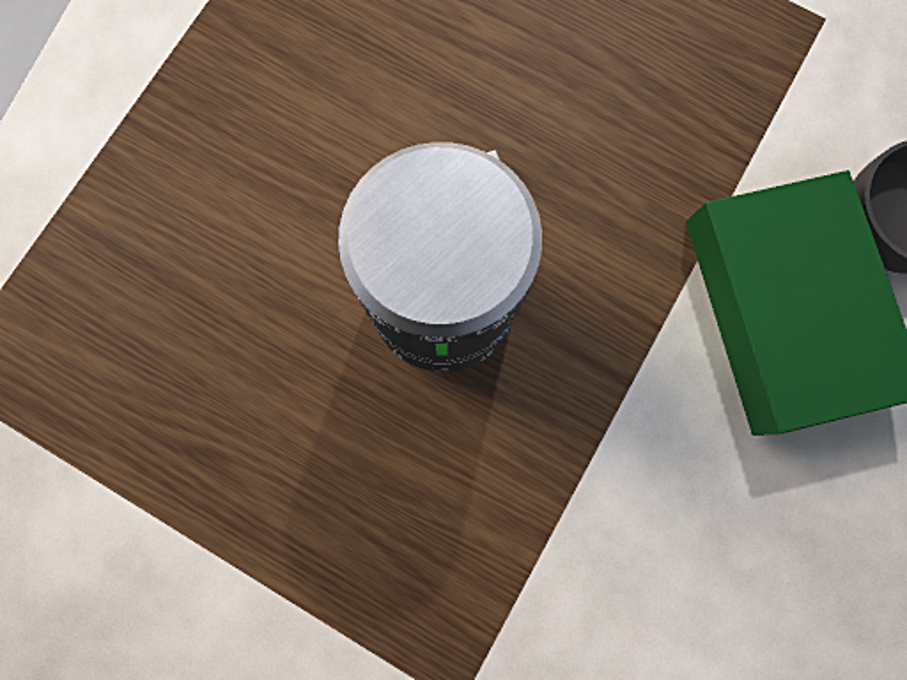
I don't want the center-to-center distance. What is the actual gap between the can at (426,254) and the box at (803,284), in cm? 9.9 cm
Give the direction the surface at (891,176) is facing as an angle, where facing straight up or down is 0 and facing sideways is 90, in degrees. 0 degrees
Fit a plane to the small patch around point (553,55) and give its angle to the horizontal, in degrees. 0 degrees
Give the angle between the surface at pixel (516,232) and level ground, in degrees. 0 degrees
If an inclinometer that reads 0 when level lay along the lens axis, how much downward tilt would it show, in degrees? 80 degrees
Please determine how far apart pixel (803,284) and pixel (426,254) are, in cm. 19.7 cm
